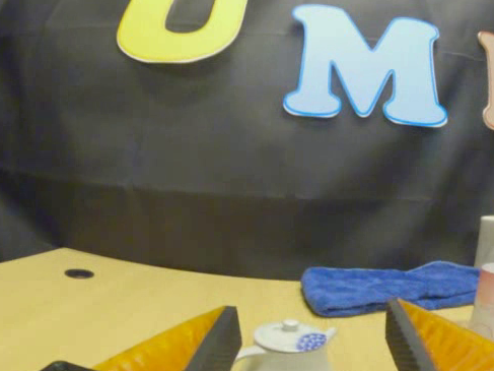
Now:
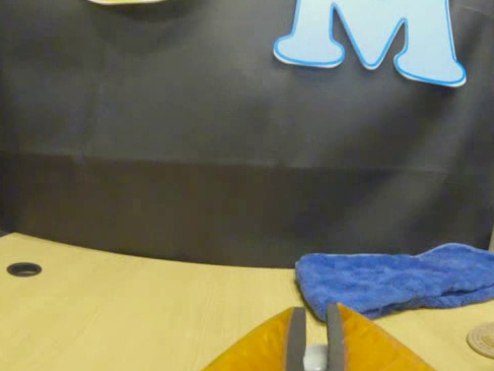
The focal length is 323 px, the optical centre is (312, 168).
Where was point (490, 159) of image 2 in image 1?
[476, 187]
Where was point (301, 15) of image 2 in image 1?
[305, 73]
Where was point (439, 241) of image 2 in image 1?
[428, 259]
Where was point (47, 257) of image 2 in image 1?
[96, 267]
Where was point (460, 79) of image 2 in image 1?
[442, 120]
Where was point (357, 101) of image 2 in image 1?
[353, 143]
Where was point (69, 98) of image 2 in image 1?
[118, 139]
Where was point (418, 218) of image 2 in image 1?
[408, 239]
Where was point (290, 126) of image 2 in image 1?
[298, 165]
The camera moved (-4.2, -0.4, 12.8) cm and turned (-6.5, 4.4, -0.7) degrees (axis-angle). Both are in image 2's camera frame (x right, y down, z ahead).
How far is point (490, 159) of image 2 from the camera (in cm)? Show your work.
In image 1: (476, 187)
Lens distortion: too large to triangulate
Estimated depth: about 61.1 cm
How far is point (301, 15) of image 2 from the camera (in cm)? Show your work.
In image 1: (305, 73)
Lens distortion: too large to triangulate
Estimated depth: about 51.8 cm
